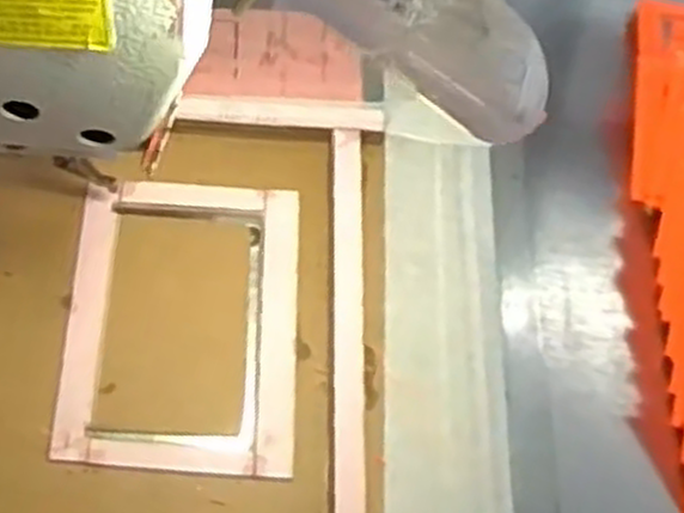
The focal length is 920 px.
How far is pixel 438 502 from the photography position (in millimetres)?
357

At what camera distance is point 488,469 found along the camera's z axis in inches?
14.30

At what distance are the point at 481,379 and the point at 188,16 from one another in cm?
21.3

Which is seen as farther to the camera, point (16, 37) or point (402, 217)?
point (402, 217)

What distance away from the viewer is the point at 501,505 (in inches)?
14.11

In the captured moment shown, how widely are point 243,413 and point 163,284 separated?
0.065 meters

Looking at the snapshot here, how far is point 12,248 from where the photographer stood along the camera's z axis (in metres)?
0.367

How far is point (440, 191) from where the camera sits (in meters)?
0.413

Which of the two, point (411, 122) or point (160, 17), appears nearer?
point (160, 17)

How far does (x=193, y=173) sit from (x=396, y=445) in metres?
0.145

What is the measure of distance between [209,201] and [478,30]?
0.695 ft

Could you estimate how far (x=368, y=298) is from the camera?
38.9cm

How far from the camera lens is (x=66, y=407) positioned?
0.347 meters

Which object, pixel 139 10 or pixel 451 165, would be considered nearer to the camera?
pixel 139 10

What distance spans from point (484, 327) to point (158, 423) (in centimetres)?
13.8

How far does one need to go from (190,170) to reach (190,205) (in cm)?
1.8

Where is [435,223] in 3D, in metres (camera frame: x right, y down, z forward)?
(0.039, -0.015, 0.407)

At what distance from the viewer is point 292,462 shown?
35.0 centimetres

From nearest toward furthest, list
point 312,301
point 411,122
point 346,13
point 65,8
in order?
1. point 346,13
2. point 65,8
3. point 312,301
4. point 411,122

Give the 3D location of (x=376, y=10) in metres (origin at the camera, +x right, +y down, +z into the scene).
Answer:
(0.006, -0.050, 0.188)

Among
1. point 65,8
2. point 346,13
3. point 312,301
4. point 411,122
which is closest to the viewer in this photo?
point 346,13

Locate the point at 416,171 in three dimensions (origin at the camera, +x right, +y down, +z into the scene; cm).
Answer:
(3.2, -3.8, 41.6)

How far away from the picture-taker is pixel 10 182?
14.45 inches
